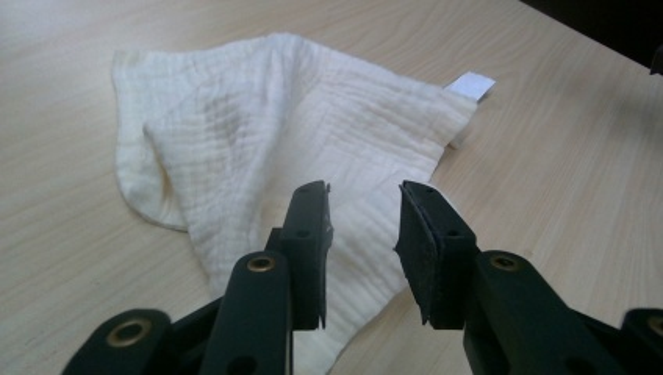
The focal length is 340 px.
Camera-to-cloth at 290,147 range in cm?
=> 23.1 cm
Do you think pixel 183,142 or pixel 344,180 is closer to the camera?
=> Pixel 183,142
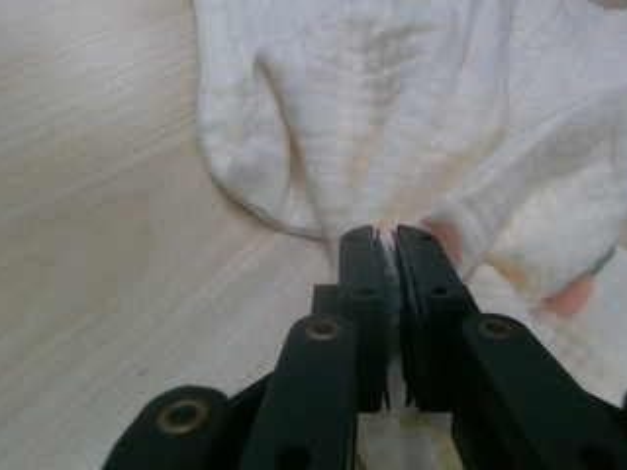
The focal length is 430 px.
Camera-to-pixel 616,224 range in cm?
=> 12.6 cm
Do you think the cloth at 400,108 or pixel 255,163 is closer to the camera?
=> Pixel 255,163
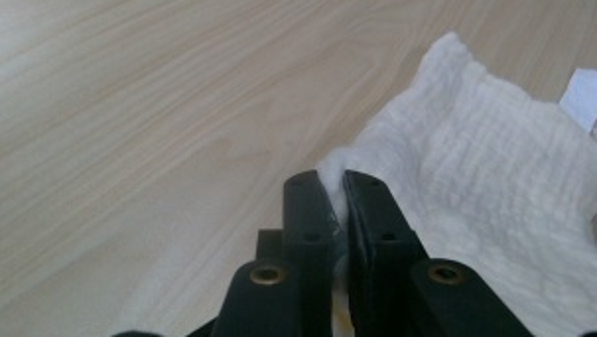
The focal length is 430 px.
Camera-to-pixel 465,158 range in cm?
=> 26.3 cm
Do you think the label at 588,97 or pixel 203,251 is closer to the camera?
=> Pixel 203,251
